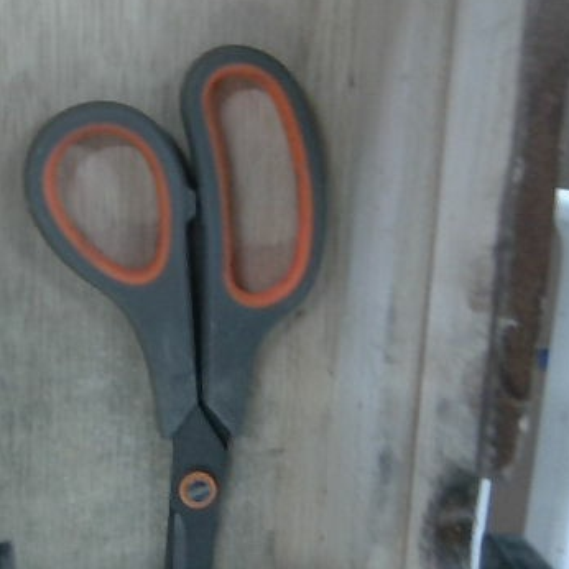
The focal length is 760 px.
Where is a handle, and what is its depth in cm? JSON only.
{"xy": [239, 313], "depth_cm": 20.6}
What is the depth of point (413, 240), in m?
0.185
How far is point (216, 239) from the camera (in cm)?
20.3
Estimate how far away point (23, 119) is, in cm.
19.7
